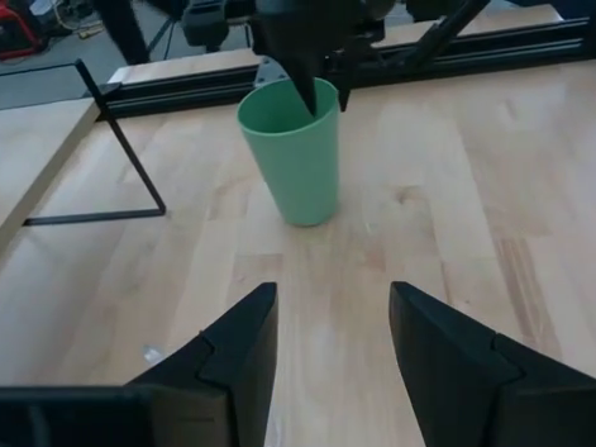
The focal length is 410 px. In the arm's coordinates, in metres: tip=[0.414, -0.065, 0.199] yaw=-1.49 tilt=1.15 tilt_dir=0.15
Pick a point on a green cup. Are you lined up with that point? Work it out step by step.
Green cup: pixel (294, 150)
Spot straight below the gripper: below the image
Error right in the image ≈ -0.027 m
Error up in the image ≈ 0.208 m
Image right, in the arm's axes = (cos(yaw), sin(yaw)) = (cos(-1.49), sin(-1.49)) = (0.081, -0.997)
Image up, in the arm's axes = (-sin(yaw), cos(yaw)) = (0.997, 0.081)
Move = error right × image right + error up × image up = -0.027 × (0.081, -0.997) + 0.208 × (0.997, 0.081) = (0.205, 0.044) m
Goal = tip + move = (0.414, -0.065) + (0.205, 0.044) = (0.619, -0.021) m
Length of the move = √(0.205² + 0.044²) = 0.210 m
Lined up (within 0.02 m)? 0.210 ≥ 0.02, so no
